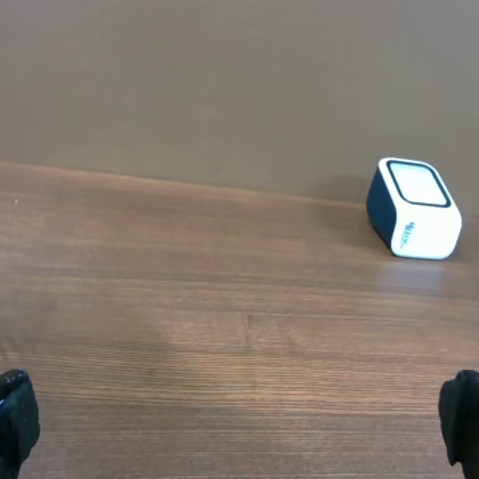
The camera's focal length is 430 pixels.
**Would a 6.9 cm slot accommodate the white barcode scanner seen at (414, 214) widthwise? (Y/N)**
N

